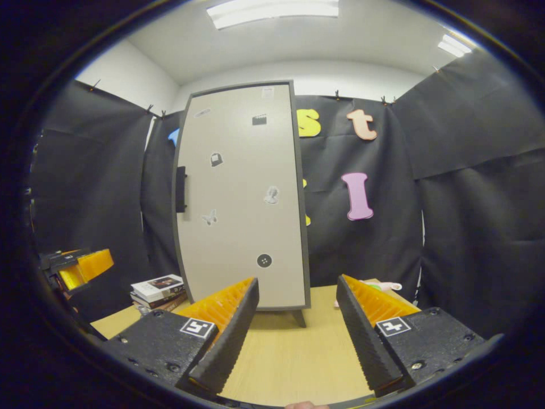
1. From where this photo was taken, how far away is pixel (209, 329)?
66 millimetres.
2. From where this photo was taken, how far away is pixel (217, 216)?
479 millimetres.
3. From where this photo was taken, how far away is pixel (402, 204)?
1019 millimetres.
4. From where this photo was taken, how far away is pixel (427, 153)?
802 millimetres.
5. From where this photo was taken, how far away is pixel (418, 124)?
822 millimetres.
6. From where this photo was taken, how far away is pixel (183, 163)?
505 millimetres.
